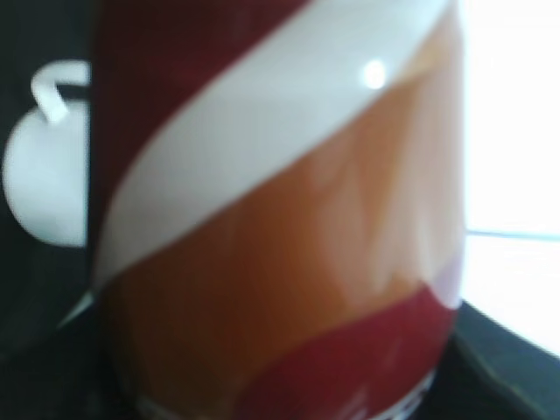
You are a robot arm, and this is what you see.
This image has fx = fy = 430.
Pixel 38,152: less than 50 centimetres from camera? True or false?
true

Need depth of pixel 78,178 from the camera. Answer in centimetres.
23.7 centimetres

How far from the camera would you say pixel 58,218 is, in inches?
9.0 inches

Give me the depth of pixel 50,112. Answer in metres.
0.221 metres

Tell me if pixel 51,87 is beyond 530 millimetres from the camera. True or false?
false

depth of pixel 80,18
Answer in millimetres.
243 millimetres

